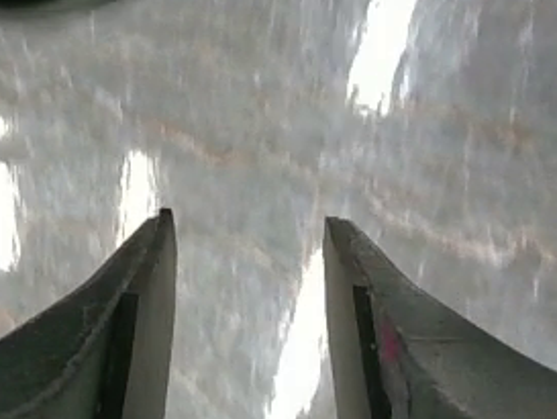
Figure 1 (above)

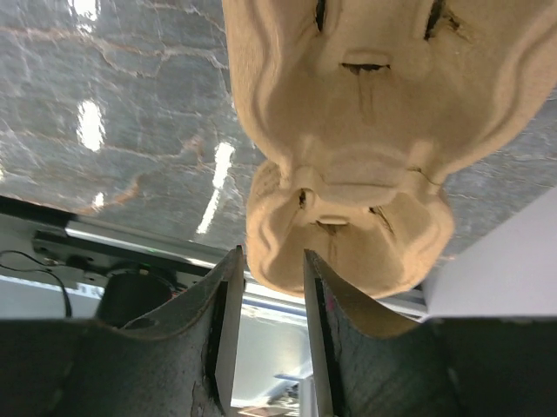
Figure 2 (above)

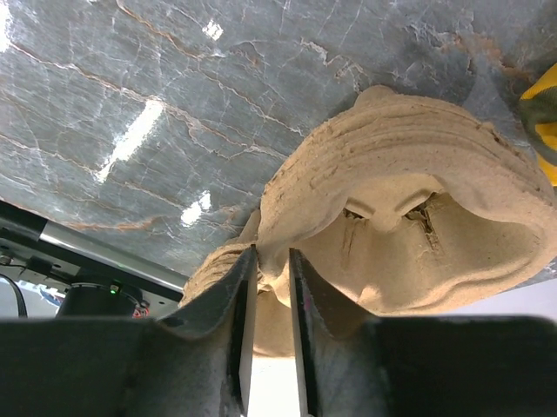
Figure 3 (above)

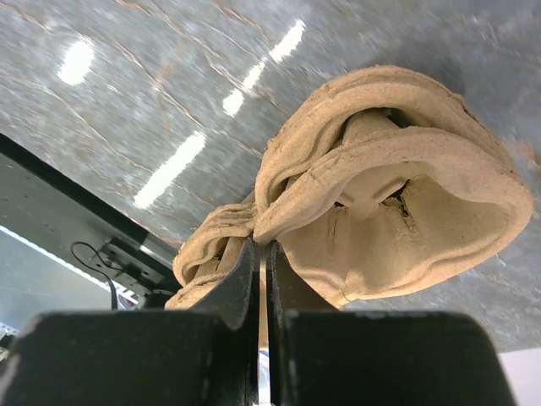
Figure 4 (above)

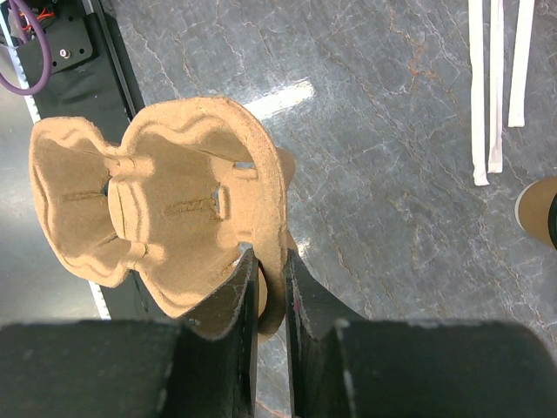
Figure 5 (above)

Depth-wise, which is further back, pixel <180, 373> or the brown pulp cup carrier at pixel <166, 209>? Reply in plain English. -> The brown pulp cup carrier at pixel <166, 209> is the more distant one.
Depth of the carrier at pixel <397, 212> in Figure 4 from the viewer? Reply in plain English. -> 180 millimeters.
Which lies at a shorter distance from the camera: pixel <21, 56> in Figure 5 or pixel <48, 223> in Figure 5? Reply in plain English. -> That would be pixel <48, 223> in Figure 5.
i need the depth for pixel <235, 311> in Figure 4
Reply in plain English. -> Roughly 76 millimeters from the viewpoint.
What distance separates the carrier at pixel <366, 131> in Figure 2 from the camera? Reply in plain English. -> It's 136 millimeters away.
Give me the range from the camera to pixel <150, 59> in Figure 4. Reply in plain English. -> The camera is 196 millimeters from pixel <150, 59> in Figure 4.
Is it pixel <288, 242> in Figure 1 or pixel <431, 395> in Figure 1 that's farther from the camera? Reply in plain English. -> Pixel <288, 242> in Figure 1 is the farther one.
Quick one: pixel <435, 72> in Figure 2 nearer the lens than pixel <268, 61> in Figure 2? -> no
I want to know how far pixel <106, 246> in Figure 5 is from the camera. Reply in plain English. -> The depth is 233 millimeters.
